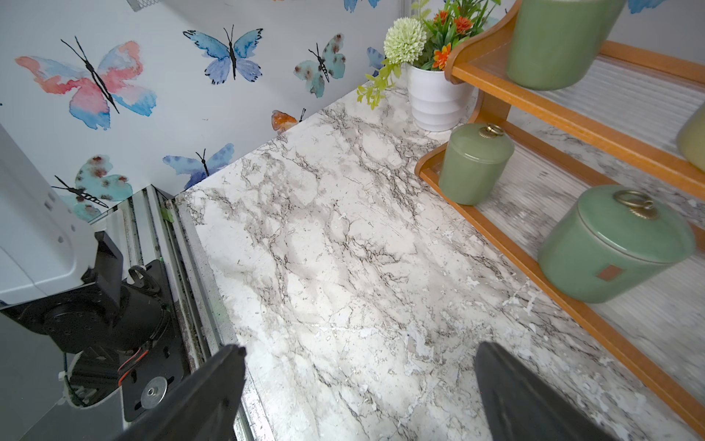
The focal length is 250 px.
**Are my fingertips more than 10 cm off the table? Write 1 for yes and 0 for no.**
1.

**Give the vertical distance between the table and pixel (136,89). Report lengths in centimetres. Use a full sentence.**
Pixel (136,89) is 15.0 cm above the table.

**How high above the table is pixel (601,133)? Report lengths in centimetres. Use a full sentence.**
Pixel (601,133) is 15.9 cm above the table.

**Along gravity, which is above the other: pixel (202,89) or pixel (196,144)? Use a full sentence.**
The one that's higher is pixel (202,89).

